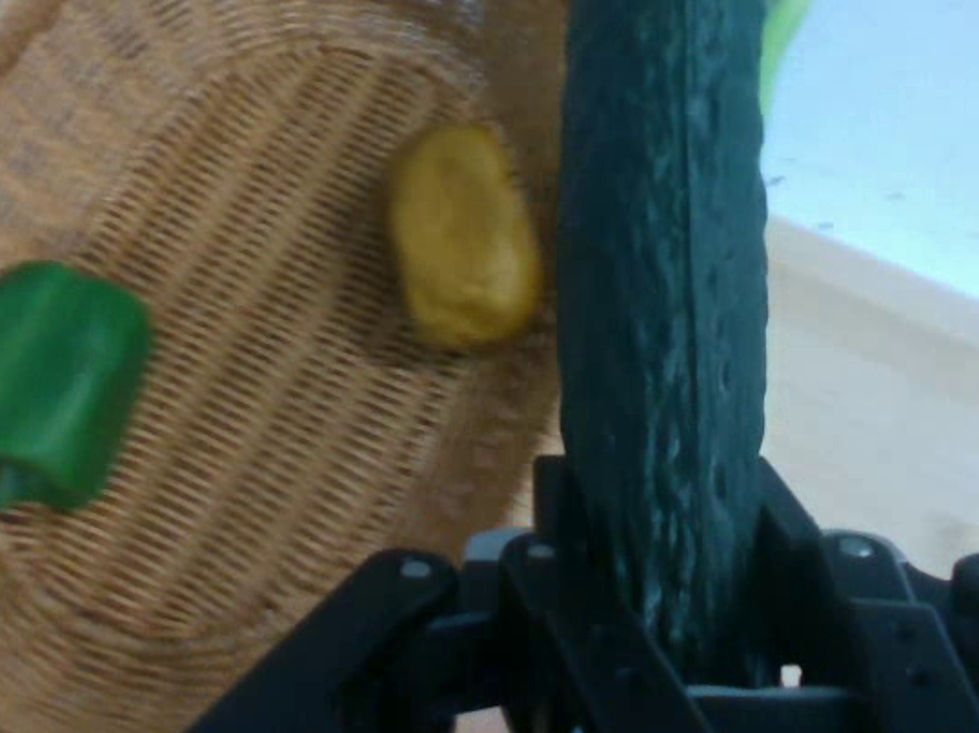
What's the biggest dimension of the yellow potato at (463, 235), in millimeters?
86 millimeters
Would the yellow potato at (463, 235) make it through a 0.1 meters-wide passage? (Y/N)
Y
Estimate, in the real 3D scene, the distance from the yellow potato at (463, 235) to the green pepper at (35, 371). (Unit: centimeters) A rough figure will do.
15 centimeters
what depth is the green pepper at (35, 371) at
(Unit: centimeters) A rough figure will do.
37 centimeters
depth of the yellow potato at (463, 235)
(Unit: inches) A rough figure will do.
16 inches
